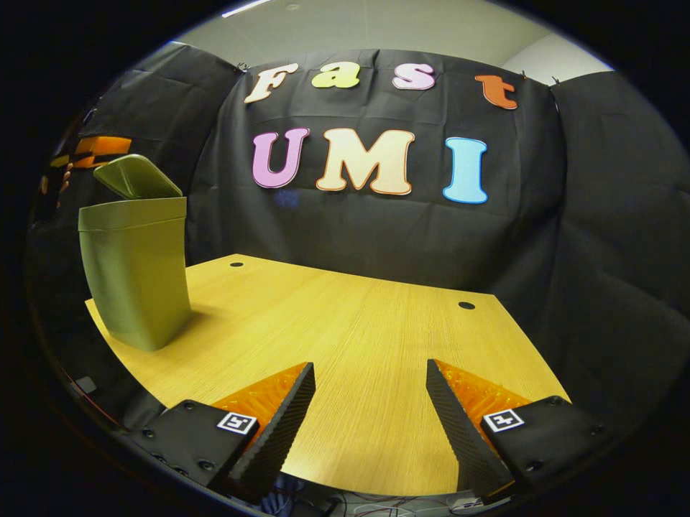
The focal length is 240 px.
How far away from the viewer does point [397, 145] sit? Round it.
About 79 cm.

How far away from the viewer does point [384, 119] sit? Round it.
About 79 cm.

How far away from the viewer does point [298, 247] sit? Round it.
About 98 cm.

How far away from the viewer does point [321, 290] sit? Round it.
About 70 cm.

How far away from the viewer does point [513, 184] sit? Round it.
About 68 cm.

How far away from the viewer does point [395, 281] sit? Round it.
About 88 cm.

